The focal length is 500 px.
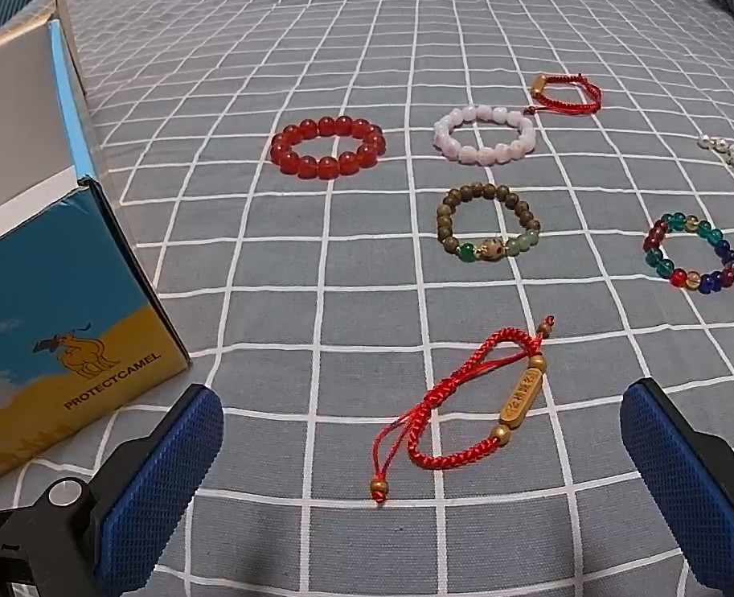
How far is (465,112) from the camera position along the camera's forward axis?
33.7cm

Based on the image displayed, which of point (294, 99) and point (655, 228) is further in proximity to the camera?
point (294, 99)

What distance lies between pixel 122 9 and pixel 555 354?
2.854ft

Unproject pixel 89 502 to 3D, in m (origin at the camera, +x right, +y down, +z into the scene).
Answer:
(-0.048, 0.035, 0.070)

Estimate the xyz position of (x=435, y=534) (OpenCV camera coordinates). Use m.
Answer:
(0.023, 0.086, 0.164)

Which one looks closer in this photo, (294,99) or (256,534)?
(256,534)

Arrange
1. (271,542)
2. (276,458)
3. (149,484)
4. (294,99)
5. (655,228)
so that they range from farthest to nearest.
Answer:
1. (294,99)
2. (655,228)
3. (276,458)
4. (271,542)
5. (149,484)

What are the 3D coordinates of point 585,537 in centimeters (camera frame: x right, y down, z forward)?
(7.7, 9.0, 15.4)

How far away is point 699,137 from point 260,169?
0.340 metres

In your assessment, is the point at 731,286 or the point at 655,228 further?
the point at 655,228

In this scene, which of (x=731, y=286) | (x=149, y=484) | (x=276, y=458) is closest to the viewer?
(x=149, y=484)

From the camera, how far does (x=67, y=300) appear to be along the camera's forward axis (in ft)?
0.521

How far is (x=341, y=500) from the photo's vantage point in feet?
0.575

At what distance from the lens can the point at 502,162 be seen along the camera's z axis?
304mm

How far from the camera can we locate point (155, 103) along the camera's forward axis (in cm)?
39.5

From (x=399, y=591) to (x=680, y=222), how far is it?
10.33 inches

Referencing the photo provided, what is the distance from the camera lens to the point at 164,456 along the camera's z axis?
86 millimetres

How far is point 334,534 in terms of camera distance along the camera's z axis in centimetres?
16.7

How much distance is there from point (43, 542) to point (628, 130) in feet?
1.329

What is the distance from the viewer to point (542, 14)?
546 millimetres

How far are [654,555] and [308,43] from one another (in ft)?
1.714

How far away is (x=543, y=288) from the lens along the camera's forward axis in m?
0.237

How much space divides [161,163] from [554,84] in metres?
0.332
